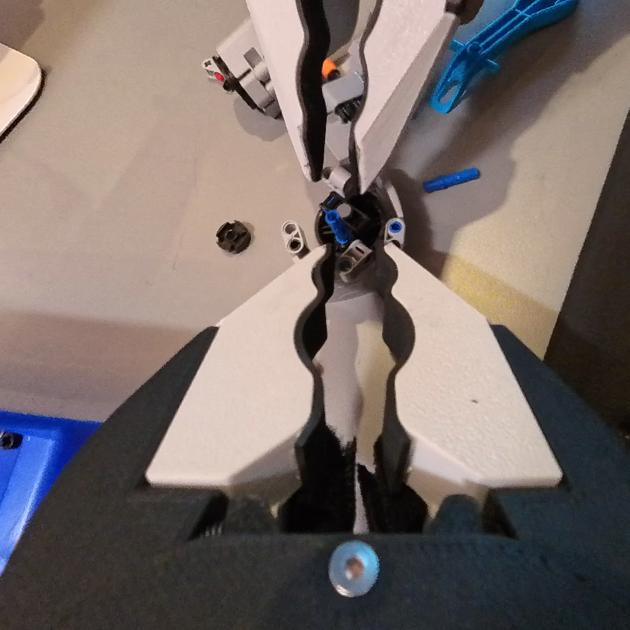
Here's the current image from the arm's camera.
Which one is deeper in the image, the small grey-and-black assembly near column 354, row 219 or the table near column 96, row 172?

The table

